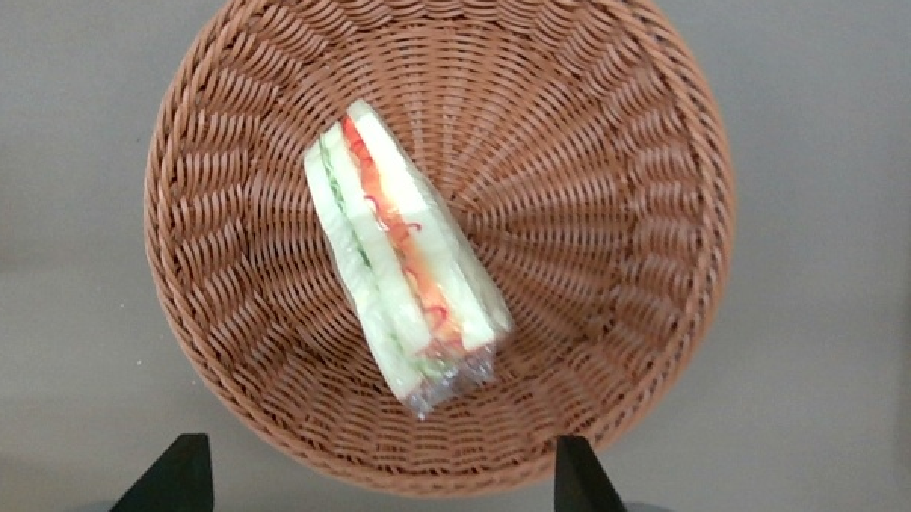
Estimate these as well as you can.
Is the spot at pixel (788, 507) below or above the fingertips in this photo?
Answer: below
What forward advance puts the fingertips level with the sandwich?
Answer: around 3.6 in
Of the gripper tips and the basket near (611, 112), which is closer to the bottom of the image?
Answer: the gripper tips
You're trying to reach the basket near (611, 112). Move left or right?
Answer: right
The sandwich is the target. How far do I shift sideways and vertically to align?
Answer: right 0.1 in / up 1.4 in
